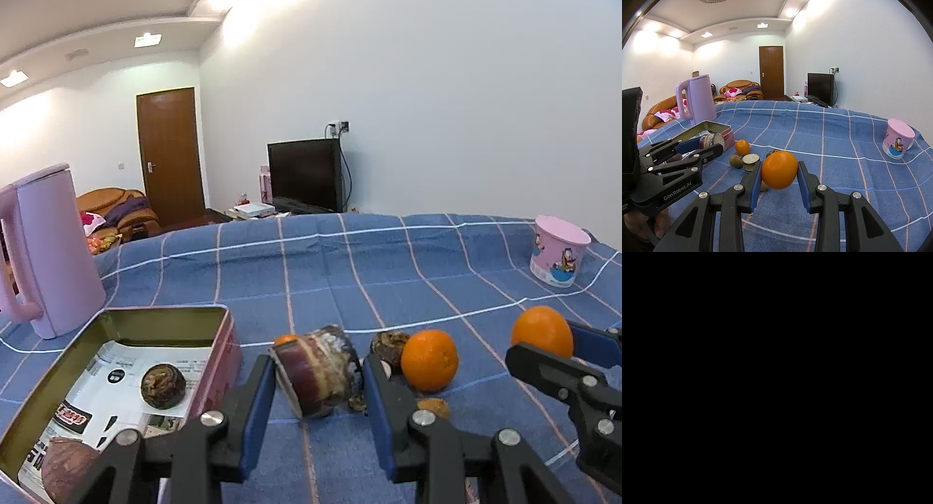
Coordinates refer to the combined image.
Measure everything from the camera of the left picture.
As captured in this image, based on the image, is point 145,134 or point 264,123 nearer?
point 264,123

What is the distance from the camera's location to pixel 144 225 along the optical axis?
2.821m

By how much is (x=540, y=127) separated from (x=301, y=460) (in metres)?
1.213

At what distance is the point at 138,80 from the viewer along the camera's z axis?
121.37 inches

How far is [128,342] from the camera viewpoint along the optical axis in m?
0.250

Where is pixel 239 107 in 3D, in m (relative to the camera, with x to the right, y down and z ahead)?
(-0.751, -1.539, 2.733)

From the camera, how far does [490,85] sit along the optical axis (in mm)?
871

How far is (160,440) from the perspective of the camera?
64mm

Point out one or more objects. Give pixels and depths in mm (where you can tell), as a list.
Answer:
- open tin box (212, 383): 164 mm
- pink kettle (40, 255)
- cut brown chunk (317, 383): 101 mm
- round brown fruit (163, 385): 178 mm

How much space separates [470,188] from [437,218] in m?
0.862

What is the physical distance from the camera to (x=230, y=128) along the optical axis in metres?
3.011

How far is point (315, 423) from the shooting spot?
0.170 m

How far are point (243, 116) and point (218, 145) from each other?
904mm

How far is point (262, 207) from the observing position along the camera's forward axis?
223.8 centimetres

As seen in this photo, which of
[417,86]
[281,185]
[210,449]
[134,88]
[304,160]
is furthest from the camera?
[134,88]

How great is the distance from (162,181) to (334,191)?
10.335ft

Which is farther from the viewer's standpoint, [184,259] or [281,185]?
[281,185]

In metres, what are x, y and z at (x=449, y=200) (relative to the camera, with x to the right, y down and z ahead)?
(0.624, -0.254, 1.214)
